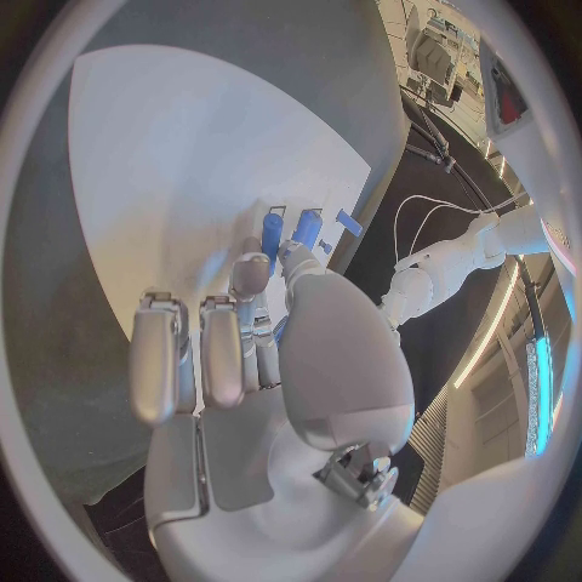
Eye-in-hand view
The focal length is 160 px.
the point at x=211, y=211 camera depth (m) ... 0.09
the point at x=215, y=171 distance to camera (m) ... 0.08
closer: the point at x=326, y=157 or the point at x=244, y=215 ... point at x=244, y=215
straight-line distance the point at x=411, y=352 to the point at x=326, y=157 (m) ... 1.13
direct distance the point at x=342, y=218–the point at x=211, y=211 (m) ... 0.21
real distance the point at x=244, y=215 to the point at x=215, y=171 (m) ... 0.04
